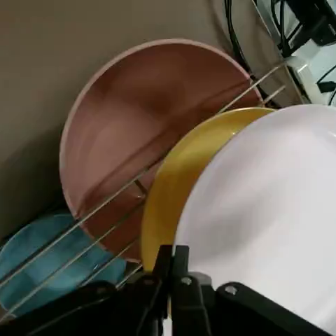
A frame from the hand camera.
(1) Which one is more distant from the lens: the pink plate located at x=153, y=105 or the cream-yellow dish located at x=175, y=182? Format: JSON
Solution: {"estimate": "pink plate"}
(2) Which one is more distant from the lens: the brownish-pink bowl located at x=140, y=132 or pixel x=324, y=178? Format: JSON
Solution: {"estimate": "brownish-pink bowl located at x=140, y=132"}
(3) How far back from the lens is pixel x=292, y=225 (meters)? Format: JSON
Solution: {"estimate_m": 0.182}
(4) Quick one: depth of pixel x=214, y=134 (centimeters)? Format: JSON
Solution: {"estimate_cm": 20.8}
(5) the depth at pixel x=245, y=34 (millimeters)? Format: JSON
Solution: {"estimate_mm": 389}
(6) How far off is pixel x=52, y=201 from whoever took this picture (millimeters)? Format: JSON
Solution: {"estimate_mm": 335}
